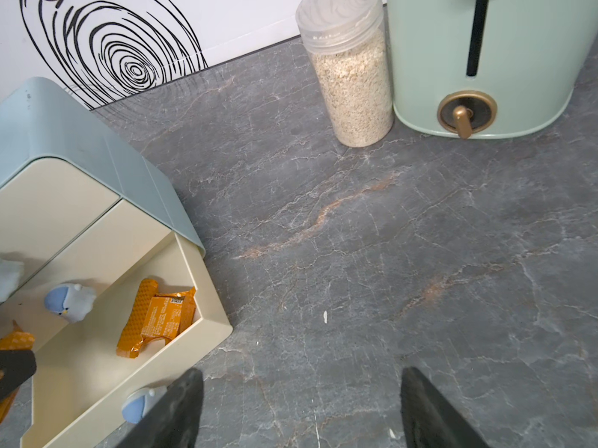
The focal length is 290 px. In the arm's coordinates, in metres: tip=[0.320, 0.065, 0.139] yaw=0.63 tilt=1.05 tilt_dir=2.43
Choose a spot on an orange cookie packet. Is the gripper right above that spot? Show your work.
Orange cookie packet: pixel (161, 316)
Where the gripper would land: (371, 389)
Gap right in the image ~ -0.181 m
Gap up in the image ~ 0.054 m
Image right, in the arm's axes = (cos(yaw), sin(yaw)) = (cos(0.63), sin(0.63)) = (0.808, 0.589)
Image up, in the arm's axes = (-sin(yaw), cos(yaw)) = (-0.589, 0.808)
Move = gap right * image right + gap up * image up = -0.181 * (0.808, 0.589) + 0.054 * (-0.589, 0.808) = (-0.178, -0.063) m
New position = tip + move = (0.320, 0.065) + (-0.178, -0.063) = (0.142, 0.002) m
Distance to move = sqrt((-0.178)**2 + (-0.063)**2) = 0.189 m
Lined up (within 0.02 m)? 0.189 >= 0.02, so no
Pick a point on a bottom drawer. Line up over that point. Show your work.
Bottom drawer: pixel (86, 381)
Where the gripper would land: (371, 389)
Gap right in the image ~ -0.278 m
Gap up in the image ~ 0.007 m
Image right, in the arm's axes = (cos(yaw), sin(yaw)) = (cos(0.63), sin(0.63)) = (0.808, 0.589)
Image up, in the arm's axes = (-sin(yaw), cos(yaw)) = (-0.589, 0.808)
Move = gap right * image right + gap up * image up = -0.278 * (0.808, 0.589) + 0.007 * (-0.589, 0.808) = (-0.229, -0.158) m
New position = tip + move = (0.320, 0.065) + (-0.229, -0.158) = (0.091, -0.093) m
Distance to move = sqrt((-0.229)**2 + (-0.158)**2) = 0.278 m
Lined up before moving (within 0.02 m)? 0.278 >= 0.02, so no
